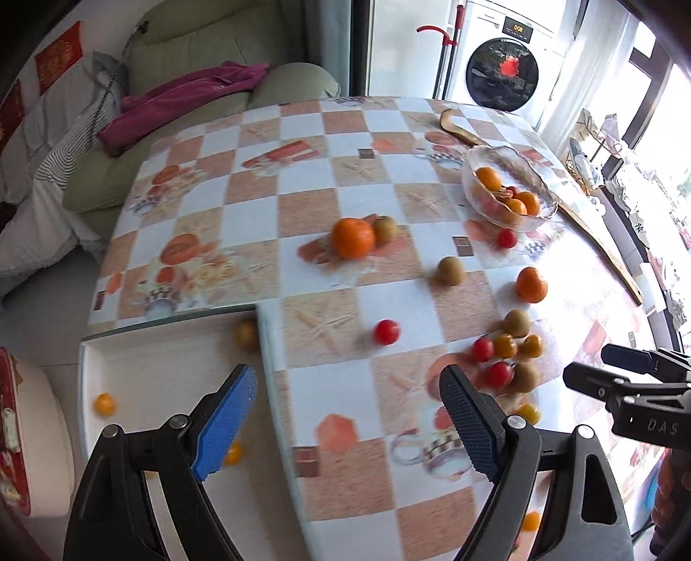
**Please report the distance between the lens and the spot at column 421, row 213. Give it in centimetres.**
That's 27.3 cm.

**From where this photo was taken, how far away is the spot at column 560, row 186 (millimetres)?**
Estimated at 320 mm.

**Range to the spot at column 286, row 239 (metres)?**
It's roughly 0.254 m from the lens.

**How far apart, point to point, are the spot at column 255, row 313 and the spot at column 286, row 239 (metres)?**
Around 0.094 m.

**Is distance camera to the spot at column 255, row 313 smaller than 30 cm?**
yes

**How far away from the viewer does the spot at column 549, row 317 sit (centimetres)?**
22.3 cm from the camera.

